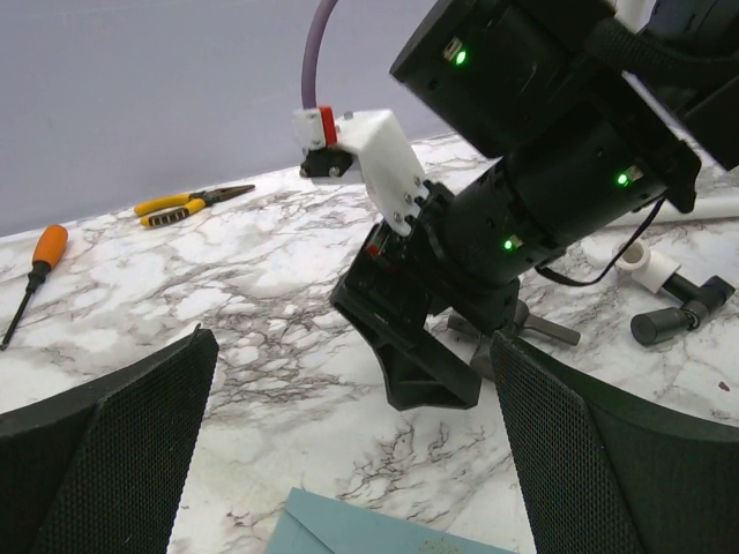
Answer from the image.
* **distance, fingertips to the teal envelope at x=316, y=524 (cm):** 22
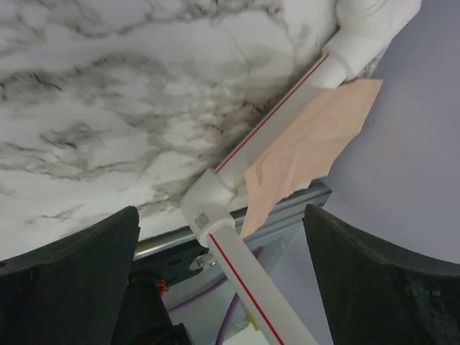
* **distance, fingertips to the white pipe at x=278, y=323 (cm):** 9
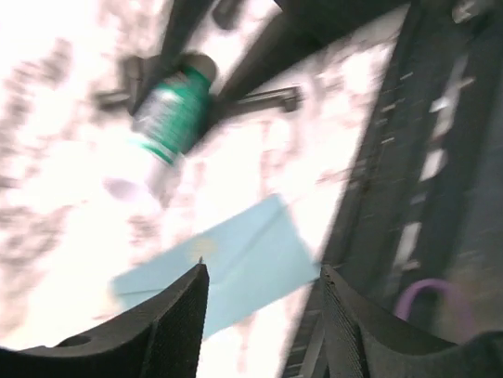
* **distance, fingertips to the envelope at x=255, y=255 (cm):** 28
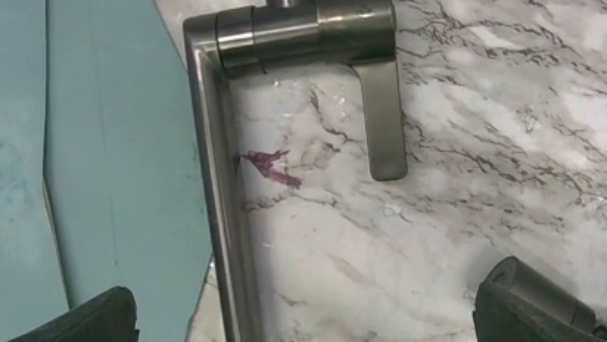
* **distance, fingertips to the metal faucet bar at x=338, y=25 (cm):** 12
